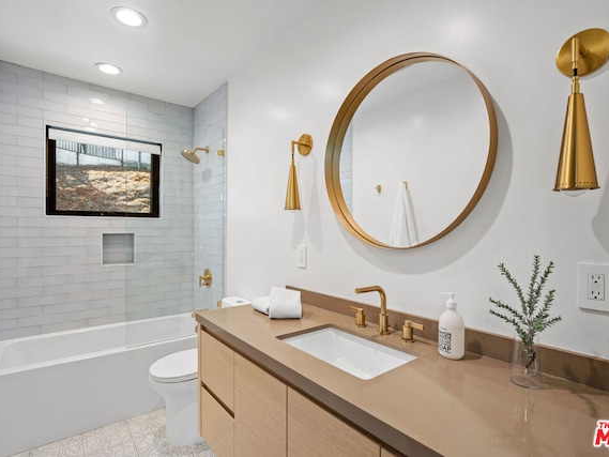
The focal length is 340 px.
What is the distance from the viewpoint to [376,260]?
1.51 m

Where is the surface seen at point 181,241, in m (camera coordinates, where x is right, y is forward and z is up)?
(-0.97, 2.65, -0.10)

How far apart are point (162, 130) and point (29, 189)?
114 centimetres

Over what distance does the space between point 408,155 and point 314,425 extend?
104 cm

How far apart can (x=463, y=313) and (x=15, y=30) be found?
2.98m

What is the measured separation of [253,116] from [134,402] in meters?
2.19

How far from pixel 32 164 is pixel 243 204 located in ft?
5.79

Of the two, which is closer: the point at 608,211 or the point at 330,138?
the point at 608,211

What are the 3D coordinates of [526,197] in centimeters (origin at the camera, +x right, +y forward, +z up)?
(69, 105, 10)

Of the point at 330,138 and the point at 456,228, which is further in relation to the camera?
the point at 330,138

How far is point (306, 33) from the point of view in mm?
1915

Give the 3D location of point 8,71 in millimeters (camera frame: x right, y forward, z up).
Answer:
(-2268, 2555, 1204)

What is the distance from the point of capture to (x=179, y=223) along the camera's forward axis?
8.67 feet

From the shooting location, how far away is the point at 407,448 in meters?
0.70

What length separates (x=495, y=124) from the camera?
1.11 meters

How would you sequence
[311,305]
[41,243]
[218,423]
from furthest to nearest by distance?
[41,243] → [311,305] → [218,423]

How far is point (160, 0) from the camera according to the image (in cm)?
178

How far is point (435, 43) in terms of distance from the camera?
1281 mm

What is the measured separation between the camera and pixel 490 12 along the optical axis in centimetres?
111

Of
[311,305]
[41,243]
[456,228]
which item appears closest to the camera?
[456,228]

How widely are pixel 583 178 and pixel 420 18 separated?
0.88m

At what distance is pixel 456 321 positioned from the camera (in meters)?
1.09

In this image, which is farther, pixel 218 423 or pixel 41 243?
pixel 41 243
